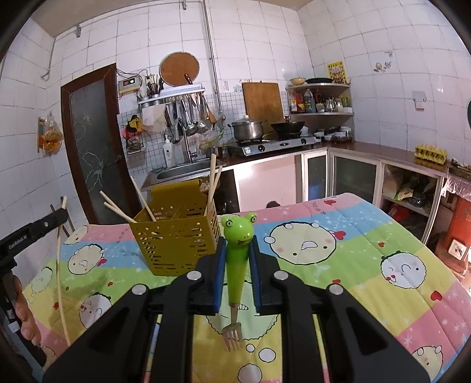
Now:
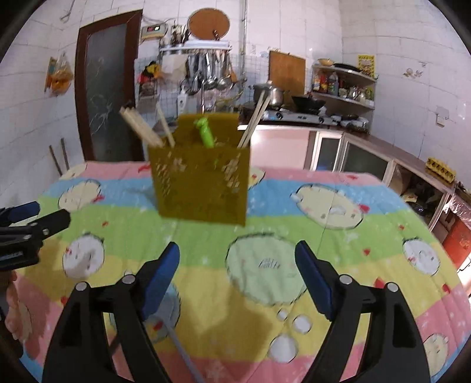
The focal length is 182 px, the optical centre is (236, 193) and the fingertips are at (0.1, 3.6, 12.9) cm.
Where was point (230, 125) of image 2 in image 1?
[195, 190]
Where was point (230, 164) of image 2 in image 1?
[195, 231]
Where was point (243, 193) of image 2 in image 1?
[212, 251]
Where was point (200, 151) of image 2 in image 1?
[170, 222]
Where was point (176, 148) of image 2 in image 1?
[152, 223]
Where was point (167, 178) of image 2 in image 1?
[150, 247]
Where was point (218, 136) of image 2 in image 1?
[187, 203]
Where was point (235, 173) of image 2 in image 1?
[201, 237]
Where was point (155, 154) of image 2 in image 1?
[136, 228]
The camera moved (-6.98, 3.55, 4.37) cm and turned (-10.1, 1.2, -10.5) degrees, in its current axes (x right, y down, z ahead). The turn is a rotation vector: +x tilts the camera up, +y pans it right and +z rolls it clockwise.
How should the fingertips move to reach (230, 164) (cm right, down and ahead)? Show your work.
Same point in image 1: (195, 231)
Lens distortion: small
With the camera's turn undone = (195, 231) rotated by (10.1, -1.2, 10.5) degrees = (188, 190)
Shift in x = 188 - 230 = -42 px
Pixels from centre = 188 - 236 = -48 px
Depth = (focal length × move right - pixels from centre × move ahead) / shift = (182 × (-6.98) - (-48) × 4.37) / (-42) = (-1270.36 - (-209.76)) / (-42) = -1060.6 / (-42) = 25.3 cm
Right of the camera = (x - centre x) × depth / focal length = (230 - 236) × 25.3 / 182 = -0.8 cm
Down from the camera = (y - centre y) × depth / focal length = (164 - 193) × 25.3 / 182 = -4.0 cm
Offset = (right, down, depth) - fingertips = (-0.8, -4.0, 25.3) - (0.1, 3.6, 12.9) = (-0.9, -7.6, 12.4) cm
If I closed now, would that point be between the fingertips? no
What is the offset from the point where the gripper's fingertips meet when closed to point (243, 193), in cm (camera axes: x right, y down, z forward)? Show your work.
Same point in image 1: (212, 251)
Lens distortion: small
With the camera's turn undone = (212, 251) rotated by (10.1, -1.2, 10.5) degrees = (202, 212)
Shift in x = 202 - 243 = -41 px
Pixels from centre = 202 - 236 = -34 px
Depth = (focal length × move right - pixels from centre × move ahead) / shift = (182 × (-6.98) - (-34) × 4.37) / (-41) = (-1270.36 - (-148.58)) / (-41) = -1121.78 / (-41) = 27.4 cm
Right of the camera ≈ 1.2 cm
Down from the camera ≈ -0.1 cm
Offset = (right, down, depth) - fingertips = (1.2, -0.1, 27.4) - (0.1, 3.6, 12.9) = (1.1, -3.7, 14.5) cm
If I closed now, would that point be between the fingertips? no
